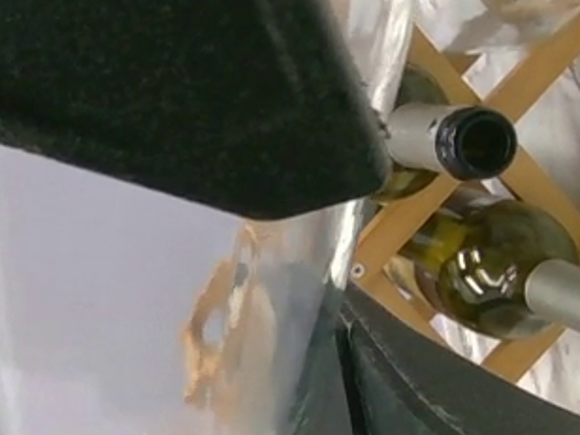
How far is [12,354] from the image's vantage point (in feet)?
0.328

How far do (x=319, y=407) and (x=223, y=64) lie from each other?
8.0 cm

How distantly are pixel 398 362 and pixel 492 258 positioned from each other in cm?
34.4

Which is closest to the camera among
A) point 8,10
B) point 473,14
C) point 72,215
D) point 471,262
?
point 8,10

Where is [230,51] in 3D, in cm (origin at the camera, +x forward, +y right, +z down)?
(6.0, -0.5, -1.2)

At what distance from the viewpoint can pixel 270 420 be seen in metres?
0.118

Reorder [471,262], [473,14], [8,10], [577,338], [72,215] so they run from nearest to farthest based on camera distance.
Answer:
[8,10] → [72,215] → [471,262] → [473,14] → [577,338]

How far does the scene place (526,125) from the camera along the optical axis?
22.88 inches

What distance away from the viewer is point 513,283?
423 mm

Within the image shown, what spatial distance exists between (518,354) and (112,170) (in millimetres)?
439

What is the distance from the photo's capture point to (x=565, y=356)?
0.551 meters

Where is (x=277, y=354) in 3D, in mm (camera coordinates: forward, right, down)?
(111, -2, 18)

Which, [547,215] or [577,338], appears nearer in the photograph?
[547,215]

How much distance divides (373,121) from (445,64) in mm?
374

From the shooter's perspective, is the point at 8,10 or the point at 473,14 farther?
the point at 473,14

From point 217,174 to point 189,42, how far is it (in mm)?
13

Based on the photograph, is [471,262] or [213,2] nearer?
[213,2]

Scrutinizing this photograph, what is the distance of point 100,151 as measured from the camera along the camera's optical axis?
0.215 ft

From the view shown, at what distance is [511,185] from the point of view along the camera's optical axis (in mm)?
466

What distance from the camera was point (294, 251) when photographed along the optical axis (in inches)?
4.05

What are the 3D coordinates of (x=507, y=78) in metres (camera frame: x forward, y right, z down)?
(0.455, 0.114, -0.075)

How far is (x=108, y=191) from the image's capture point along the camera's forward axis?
89 mm
